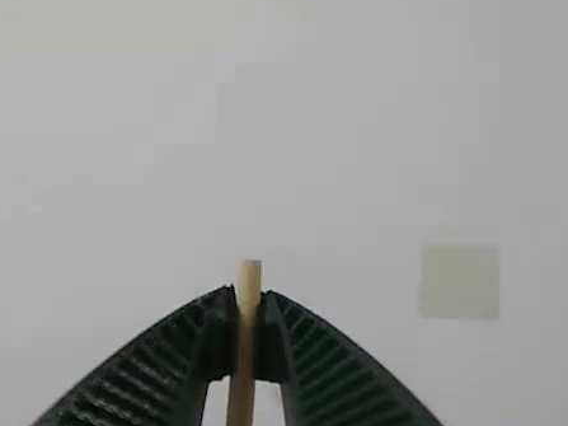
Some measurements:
Input: How far from the camera would you say the surface at (520, 122) is? No need to be exact.
Output: ~386 mm
Input: Let me know whether the surface at (249, 135) is farther from the camera than 200 mm.
Output: yes
Input: How far does the surface at (202, 62) lie from the point of view of this shot? No need to be exact.
Output: ~424 mm
Input: Distance of the surface at (332, 68) from the lens? No need to be exact.
Output: ~411 mm
Input: What is the depth value of the surface at (289, 17)? No need to be exact.
Output: ~423 mm
